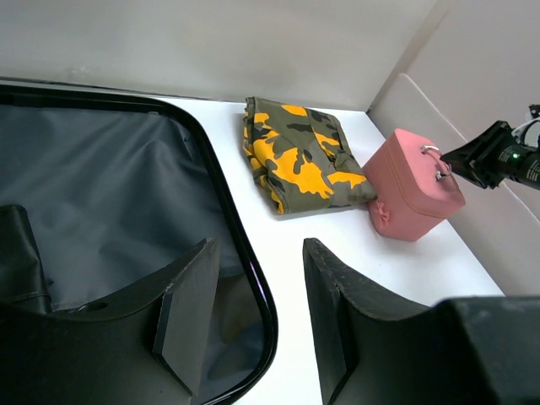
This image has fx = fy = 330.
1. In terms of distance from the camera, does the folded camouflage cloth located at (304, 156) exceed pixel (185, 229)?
Yes
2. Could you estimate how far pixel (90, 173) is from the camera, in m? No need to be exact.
0.44 meters from the camera.
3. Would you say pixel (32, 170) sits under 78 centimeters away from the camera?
Yes
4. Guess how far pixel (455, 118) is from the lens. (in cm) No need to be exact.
Roughly 84 centimeters.
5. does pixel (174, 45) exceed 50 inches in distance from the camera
No
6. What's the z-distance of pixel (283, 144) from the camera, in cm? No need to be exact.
About 66 centimeters.
